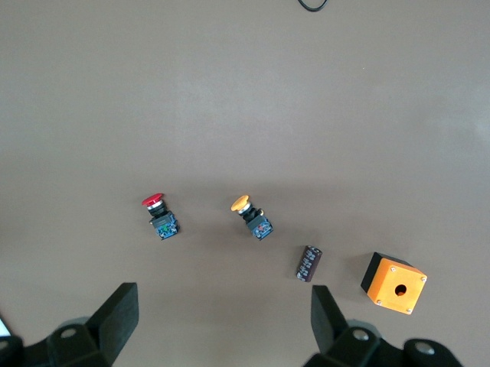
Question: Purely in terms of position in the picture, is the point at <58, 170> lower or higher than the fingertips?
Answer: Higher.

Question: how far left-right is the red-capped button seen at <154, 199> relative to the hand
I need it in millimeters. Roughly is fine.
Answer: 147 mm left.

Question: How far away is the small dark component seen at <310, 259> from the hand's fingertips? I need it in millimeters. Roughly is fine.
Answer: 406 mm.

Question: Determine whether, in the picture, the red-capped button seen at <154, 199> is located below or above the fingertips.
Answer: Above.

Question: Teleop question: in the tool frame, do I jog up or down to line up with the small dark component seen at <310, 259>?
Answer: Down.

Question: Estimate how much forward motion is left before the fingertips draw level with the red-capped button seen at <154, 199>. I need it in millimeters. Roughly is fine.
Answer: 354 mm.

